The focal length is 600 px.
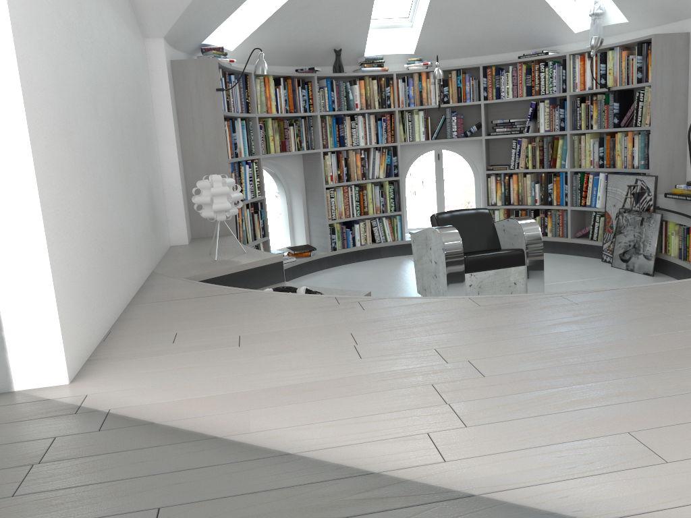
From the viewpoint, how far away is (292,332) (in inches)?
87.8

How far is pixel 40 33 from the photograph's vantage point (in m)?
1.95

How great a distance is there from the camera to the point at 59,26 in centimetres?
217

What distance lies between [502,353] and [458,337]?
20 centimetres

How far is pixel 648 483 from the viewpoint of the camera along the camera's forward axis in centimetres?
116

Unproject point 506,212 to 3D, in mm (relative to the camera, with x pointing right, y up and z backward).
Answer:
(1792, 315, -6662)

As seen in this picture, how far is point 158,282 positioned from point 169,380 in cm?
146

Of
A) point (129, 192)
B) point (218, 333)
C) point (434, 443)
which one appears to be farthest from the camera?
point (129, 192)

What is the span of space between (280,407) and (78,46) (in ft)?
5.65

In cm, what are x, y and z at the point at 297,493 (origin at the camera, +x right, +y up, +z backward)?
(-10, -51, -121)

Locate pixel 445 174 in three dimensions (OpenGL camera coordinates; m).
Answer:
(5.42, 3.61, -32.38)

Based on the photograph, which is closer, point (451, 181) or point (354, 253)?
point (354, 253)

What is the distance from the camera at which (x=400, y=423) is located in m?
1.47

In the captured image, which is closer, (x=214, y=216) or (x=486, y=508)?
(x=486, y=508)

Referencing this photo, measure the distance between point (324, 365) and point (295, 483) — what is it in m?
0.65

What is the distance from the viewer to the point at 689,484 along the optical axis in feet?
3.75

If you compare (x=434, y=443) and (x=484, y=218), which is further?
(x=484, y=218)

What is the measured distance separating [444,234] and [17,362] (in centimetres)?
318

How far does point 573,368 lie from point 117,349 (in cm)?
156

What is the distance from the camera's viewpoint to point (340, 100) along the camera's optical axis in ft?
21.0

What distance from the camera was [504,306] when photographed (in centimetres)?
235

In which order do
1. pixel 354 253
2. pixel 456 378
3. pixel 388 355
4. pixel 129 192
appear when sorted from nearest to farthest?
1. pixel 456 378
2. pixel 388 355
3. pixel 129 192
4. pixel 354 253

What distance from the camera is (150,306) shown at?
2.75 meters
